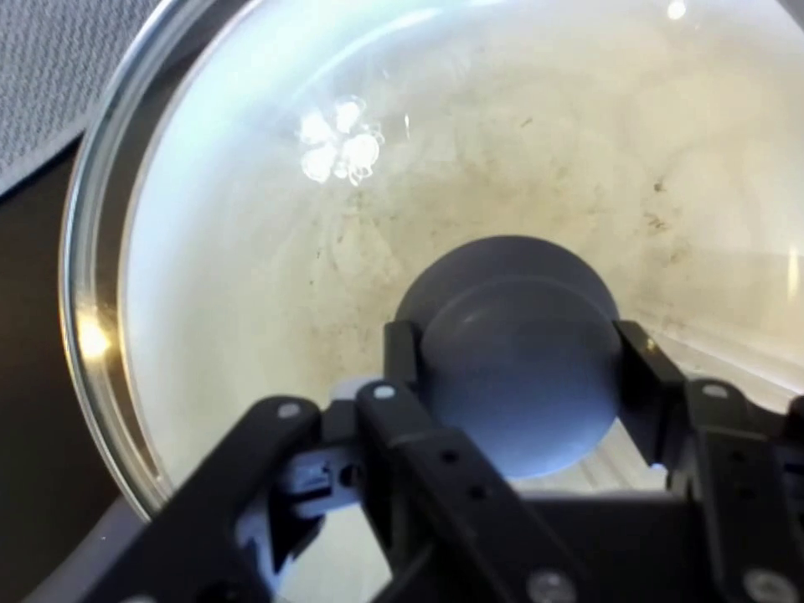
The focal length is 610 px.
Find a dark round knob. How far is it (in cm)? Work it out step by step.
Position in the image: (520, 403)
Opposite edges: (427, 269), (610, 425)
Apparent size = √((610 − 427)² + (425 − 269)²) = 240 px
True size ≈ 6.3 cm
Distance from the camera = focal length × true size ÷ apparent size = 610 × 6.3 ÷ 240 = 16.0 cm
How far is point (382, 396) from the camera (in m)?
0.123
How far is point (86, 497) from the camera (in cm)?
29.5
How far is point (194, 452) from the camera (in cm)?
21.6
